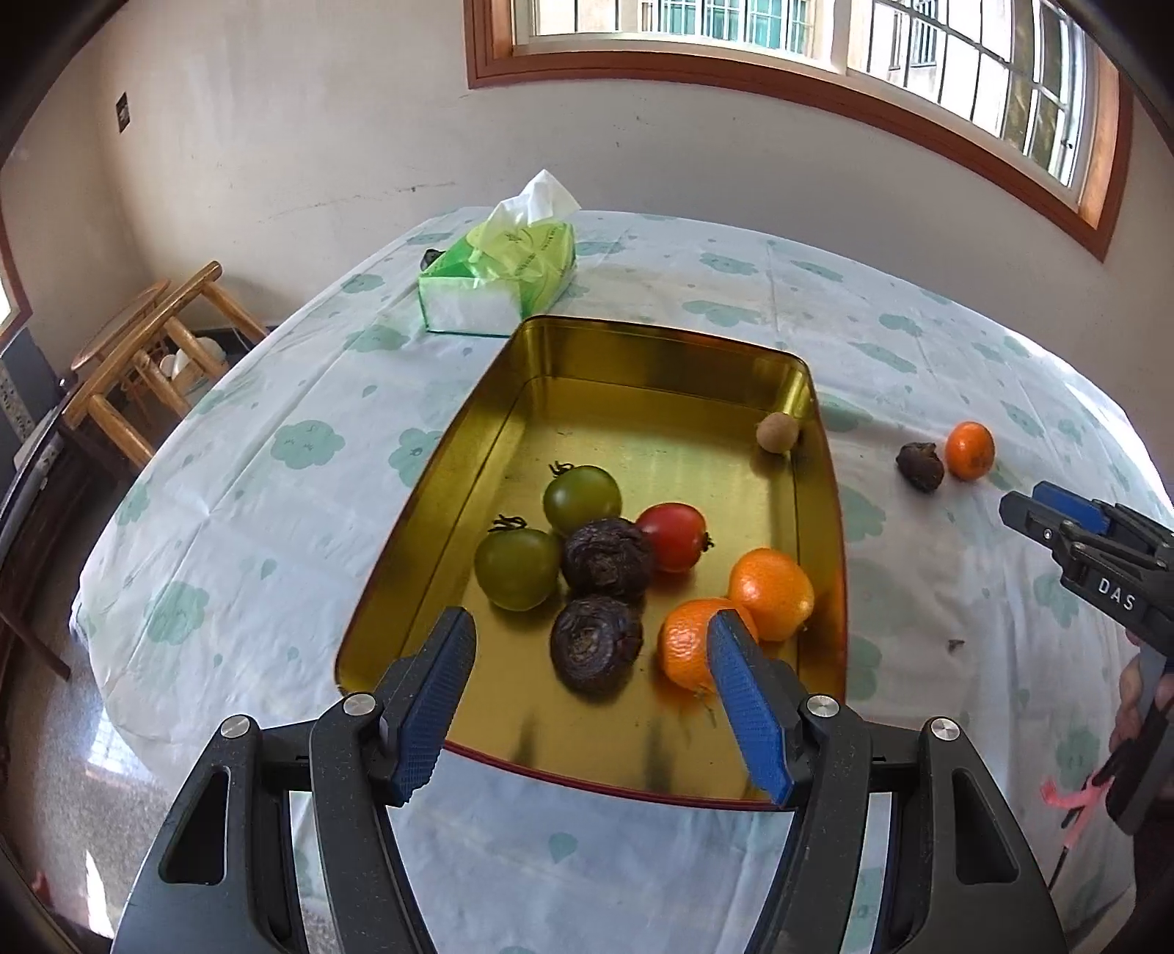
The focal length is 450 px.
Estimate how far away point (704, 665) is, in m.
0.152
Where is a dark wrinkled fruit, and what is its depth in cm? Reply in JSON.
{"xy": [596, 637], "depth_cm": 16.6}
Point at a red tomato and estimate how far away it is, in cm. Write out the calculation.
Position in the image: (674, 528)
Endpoints: (661, 503), (692, 566)
Size in the image = √((692 - 661)² + (566 - 503)²) = 70 px
Actual size ≈ 3.1 cm
Depth = focal length × actual size / size in the image = 450 × 3.1 / 70 = 19.9 cm
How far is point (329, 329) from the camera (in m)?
0.364
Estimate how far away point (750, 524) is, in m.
0.228
